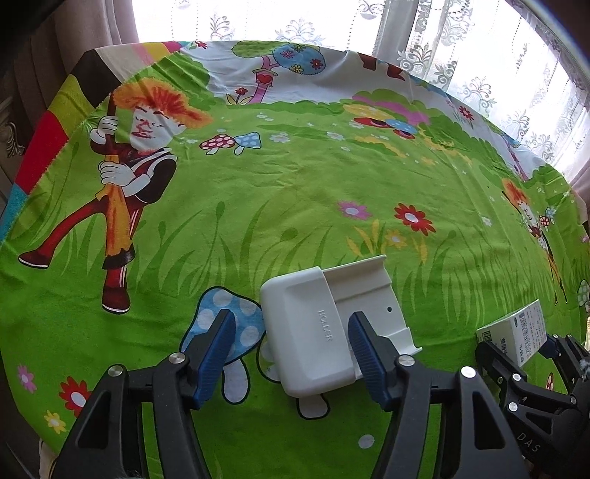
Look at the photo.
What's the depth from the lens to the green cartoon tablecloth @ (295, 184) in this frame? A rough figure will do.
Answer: 7 in.
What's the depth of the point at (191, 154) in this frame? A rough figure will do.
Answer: 8 in.
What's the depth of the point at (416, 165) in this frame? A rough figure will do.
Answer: 9 in.
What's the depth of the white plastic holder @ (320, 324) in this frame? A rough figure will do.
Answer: 4 in.
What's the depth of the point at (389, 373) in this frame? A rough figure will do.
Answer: 3 in.
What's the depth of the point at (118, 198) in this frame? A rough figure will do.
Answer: 6 in.
